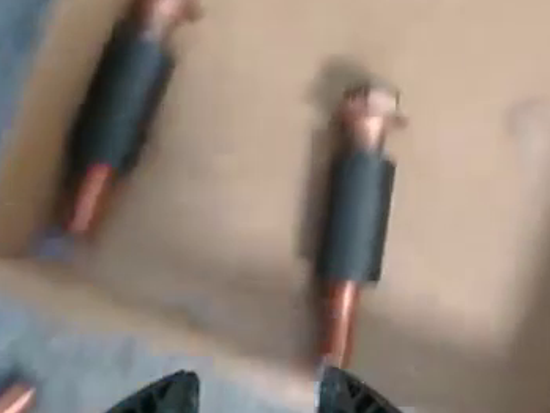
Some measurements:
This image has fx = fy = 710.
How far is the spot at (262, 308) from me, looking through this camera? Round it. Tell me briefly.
The scene depth at the spot at (262, 308) is 8 inches.
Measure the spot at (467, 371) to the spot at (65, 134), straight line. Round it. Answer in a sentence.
The spot at (65, 134) lies at a distance from the spot at (467, 371) of about 5 inches.
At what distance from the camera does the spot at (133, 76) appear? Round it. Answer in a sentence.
The image puts the spot at (133, 76) at a depth of 7 inches.
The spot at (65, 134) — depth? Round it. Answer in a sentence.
The camera sees the spot at (65, 134) at a depth of 7 inches.
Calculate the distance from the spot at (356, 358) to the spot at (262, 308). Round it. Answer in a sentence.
The spot at (356, 358) and the spot at (262, 308) sit about 1 inch from each other.
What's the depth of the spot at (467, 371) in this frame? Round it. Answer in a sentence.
Measured from the camera, the spot at (467, 371) is 8 inches away.
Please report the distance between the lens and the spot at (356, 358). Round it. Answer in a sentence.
In camera coordinates, the spot at (356, 358) has a depth of 8 inches.
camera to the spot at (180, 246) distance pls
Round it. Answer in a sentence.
The distance from the camera to the spot at (180, 246) is 8 inches.
